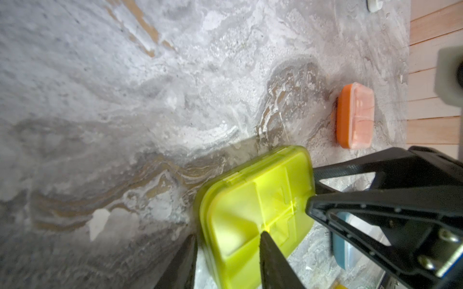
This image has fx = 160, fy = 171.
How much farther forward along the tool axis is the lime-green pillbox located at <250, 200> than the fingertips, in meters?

~0.007m

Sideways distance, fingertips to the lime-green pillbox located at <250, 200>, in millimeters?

13mm right

